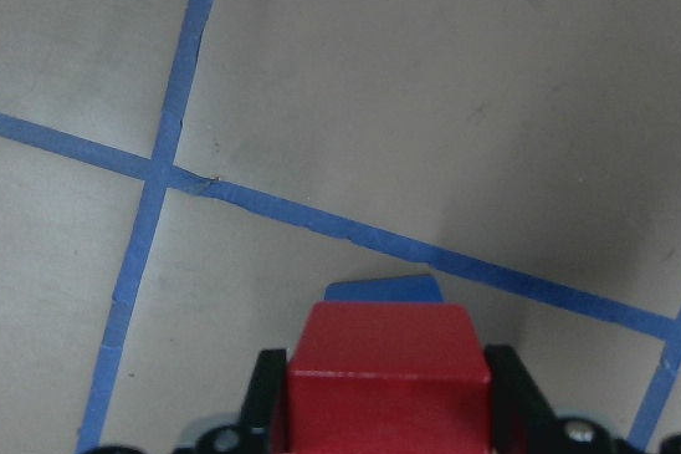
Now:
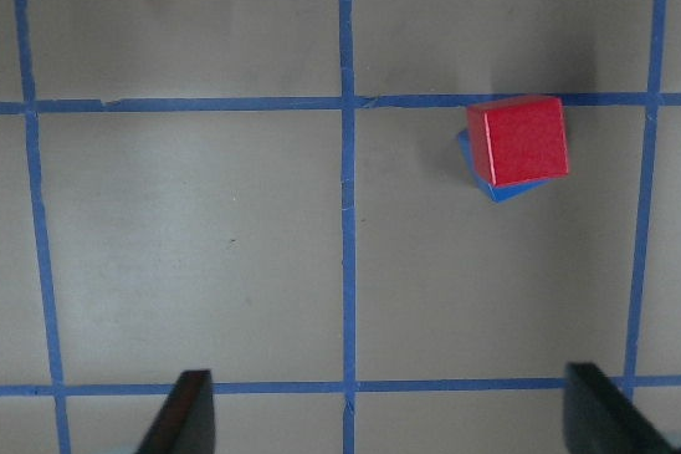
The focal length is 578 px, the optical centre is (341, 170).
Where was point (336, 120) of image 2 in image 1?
[130, 194]
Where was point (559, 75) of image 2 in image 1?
[534, 243]
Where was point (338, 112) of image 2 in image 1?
[138, 184]
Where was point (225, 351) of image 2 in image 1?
out of view
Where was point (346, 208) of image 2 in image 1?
[108, 345]
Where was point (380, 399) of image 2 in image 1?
out of view
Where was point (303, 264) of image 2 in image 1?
[16, 412]
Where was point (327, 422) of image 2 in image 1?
out of view
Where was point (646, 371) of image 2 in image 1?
out of view
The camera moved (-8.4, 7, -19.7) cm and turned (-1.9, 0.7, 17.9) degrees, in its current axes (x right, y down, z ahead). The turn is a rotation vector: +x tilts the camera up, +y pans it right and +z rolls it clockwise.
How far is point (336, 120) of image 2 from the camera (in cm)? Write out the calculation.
Match in image 1: (130, 194)
Lens distortion: small
With the camera's turn undone = (130, 194) rotated by (1.9, -0.7, -17.9) degrees = (137, 240)
Parallax in x = 137 - 336 = -199 px
Pixels from centre = 137 - 341 = -204 px
Depth = (focal length · move right - pixels from centre · move ahead) / parallax = (578 · (-8.4) - (-204) · (-19.7)) / (-199) = (-4855.2 - 4018.8) / (-199) = -8874 / (-199) = 44.6 cm
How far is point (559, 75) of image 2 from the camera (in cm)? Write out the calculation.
Match in image 1: (534, 243)
Lens distortion: small
With the camera's turn undone = (534, 243) rotated by (1.9, -0.7, -17.9) degrees = (536, 162)
Parallax in y = 162 - 75 = 87 px
Pixels from centre = 162 - 170 = -8 px
Depth = (focal length · move down - pixels from centre · move ahead) / parallax = (578 · 7 - (-8) · (-19.7)) / 87 = (4046 - 157.6) / 87 = 3888.4 / 87 = 44.7 cm
